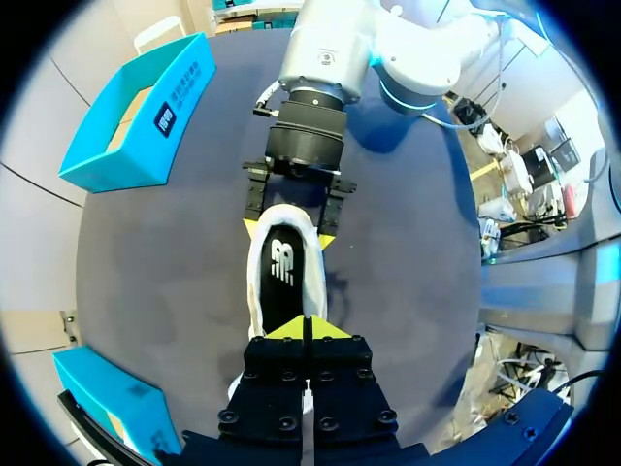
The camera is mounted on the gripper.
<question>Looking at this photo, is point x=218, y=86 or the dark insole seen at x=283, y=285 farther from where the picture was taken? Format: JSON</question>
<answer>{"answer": "point x=218, y=86"}</answer>
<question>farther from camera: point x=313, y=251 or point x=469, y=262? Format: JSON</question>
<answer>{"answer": "point x=469, y=262"}</answer>
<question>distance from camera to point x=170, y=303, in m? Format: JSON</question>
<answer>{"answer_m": 0.276}</answer>
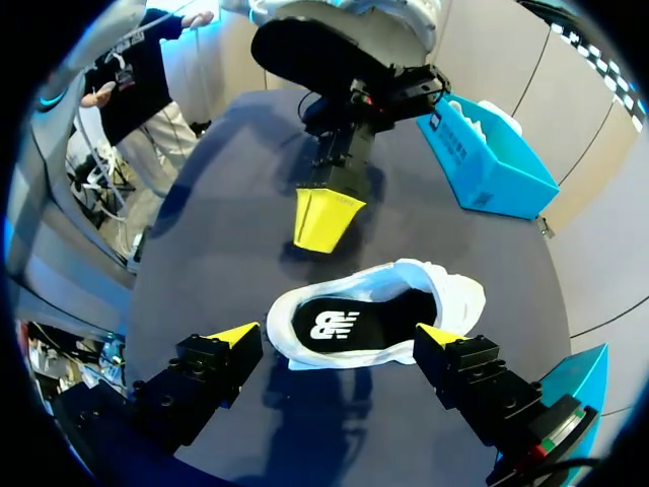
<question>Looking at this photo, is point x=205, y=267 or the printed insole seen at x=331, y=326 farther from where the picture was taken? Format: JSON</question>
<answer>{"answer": "point x=205, y=267"}</answer>
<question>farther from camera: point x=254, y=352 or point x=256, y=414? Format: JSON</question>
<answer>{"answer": "point x=256, y=414"}</answer>
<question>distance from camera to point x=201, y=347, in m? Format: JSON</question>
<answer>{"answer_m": 0.061}</answer>
